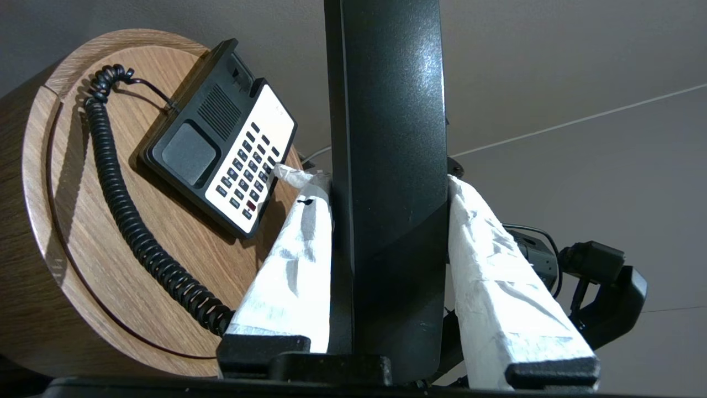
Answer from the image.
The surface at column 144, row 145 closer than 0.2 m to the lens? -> No
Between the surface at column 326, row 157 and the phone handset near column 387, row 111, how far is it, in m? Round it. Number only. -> 0.92
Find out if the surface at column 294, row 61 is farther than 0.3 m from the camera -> Yes
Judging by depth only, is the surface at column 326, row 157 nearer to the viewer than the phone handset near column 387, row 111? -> No
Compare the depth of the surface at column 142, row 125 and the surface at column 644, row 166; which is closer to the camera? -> surface at column 142, row 125
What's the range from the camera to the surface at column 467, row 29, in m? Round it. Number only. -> 0.63
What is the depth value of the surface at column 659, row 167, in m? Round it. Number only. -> 0.90
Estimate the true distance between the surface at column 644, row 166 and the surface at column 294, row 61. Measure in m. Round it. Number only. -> 0.91
